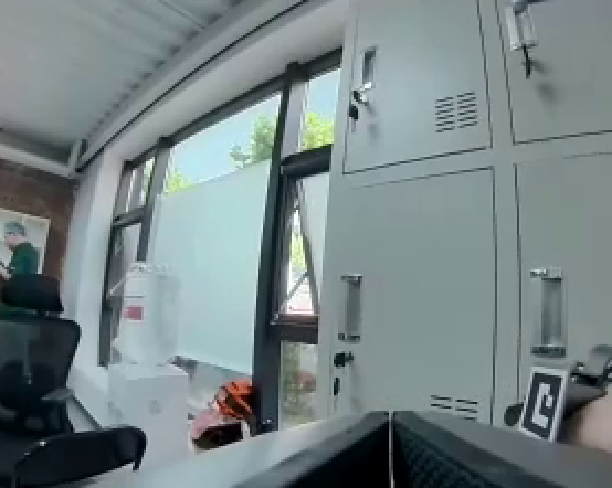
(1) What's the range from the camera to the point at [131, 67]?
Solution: 2.442 meters
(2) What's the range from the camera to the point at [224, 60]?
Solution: 1.957 meters
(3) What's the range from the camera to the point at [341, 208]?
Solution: 0.560 meters
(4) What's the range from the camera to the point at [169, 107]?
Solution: 2.496 meters
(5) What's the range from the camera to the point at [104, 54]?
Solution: 2.271 meters
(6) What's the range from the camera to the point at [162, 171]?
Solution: 2.966 meters
